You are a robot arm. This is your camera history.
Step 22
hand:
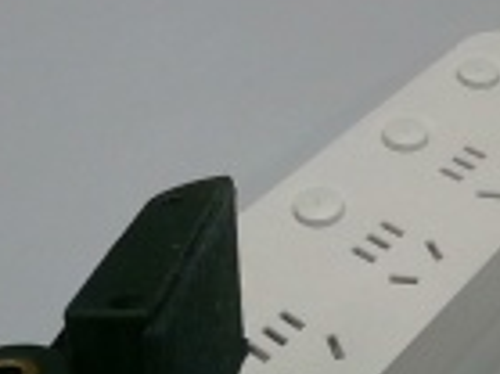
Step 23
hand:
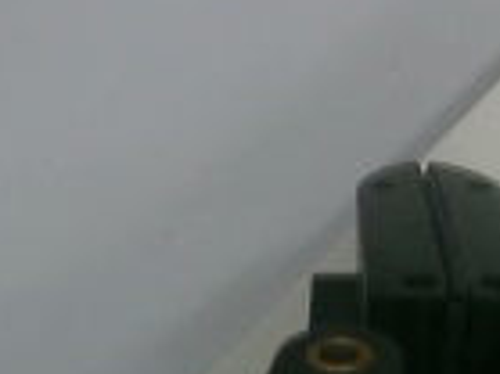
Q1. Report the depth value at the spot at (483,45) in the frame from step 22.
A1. Approx. 284 millimetres

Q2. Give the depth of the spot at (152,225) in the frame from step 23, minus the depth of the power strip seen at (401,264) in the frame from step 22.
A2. -63 millimetres

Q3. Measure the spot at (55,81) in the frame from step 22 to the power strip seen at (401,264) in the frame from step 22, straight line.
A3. Approx. 203 millimetres

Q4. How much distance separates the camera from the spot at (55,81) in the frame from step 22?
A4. Approx. 360 millimetres

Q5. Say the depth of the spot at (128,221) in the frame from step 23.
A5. Approx. 150 millimetres

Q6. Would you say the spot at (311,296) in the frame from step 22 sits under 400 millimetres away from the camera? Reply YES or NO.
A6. YES

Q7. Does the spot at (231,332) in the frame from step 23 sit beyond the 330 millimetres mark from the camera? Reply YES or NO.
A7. NO

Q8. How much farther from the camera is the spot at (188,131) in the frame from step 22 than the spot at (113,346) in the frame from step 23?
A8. 180 millimetres

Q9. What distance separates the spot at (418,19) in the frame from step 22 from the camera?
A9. Approx. 363 millimetres

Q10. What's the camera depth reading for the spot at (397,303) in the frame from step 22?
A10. Approx. 202 millimetres

